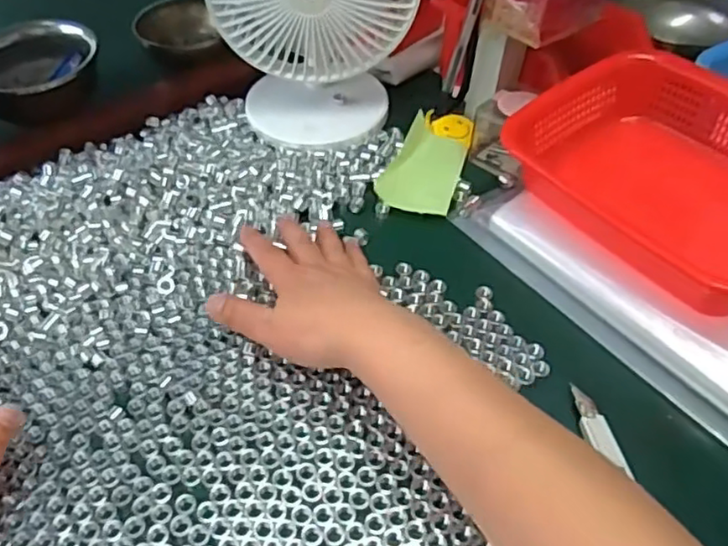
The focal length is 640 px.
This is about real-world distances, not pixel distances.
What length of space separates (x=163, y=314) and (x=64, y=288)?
3.04 inches

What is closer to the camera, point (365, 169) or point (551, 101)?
point (551, 101)

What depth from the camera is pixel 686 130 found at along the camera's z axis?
1.694ft

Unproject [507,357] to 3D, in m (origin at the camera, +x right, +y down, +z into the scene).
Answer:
(0.091, 0.055, 0.426)

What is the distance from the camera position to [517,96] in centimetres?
54.8

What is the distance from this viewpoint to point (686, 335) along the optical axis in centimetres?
42.6

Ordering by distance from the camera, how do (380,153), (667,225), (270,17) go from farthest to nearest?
(380,153) → (270,17) → (667,225)

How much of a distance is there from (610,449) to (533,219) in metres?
0.18

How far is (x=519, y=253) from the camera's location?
1.622ft

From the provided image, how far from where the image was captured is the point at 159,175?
504mm

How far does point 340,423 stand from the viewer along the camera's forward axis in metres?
0.39

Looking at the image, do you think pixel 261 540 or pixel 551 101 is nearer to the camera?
pixel 261 540

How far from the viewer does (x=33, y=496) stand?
0.35 meters

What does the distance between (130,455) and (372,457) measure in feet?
0.48

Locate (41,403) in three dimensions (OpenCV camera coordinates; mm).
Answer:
(-208, 84, 389)

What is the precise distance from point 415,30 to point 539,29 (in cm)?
22.3

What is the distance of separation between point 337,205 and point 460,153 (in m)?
0.12

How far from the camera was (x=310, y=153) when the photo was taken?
56.0 cm

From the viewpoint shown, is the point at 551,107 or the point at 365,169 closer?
the point at 551,107

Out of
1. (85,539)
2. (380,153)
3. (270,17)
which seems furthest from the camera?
(380,153)

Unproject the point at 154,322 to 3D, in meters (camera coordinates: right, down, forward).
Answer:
(-0.149, 0.035, 0.436)

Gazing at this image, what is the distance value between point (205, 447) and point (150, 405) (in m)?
0.05

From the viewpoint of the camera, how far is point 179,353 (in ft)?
1.38
